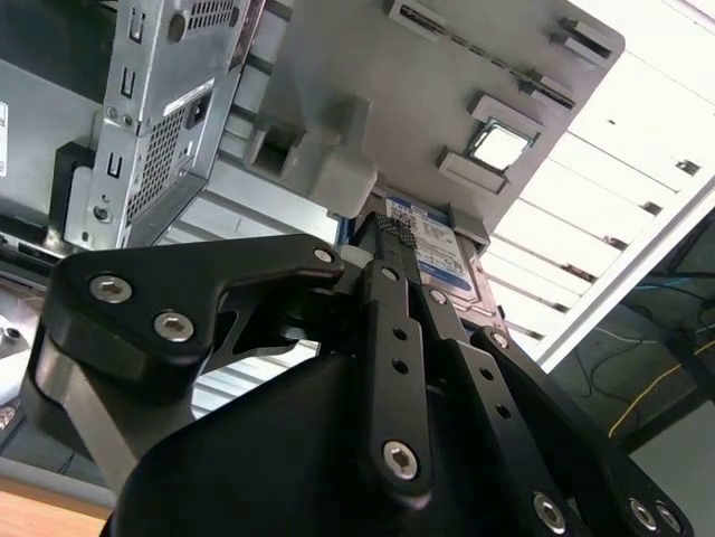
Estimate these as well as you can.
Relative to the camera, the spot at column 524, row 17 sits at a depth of 297 millimeters.
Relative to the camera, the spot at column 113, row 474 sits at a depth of 65 millimeters.
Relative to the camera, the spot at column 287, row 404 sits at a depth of 73 millimeters.
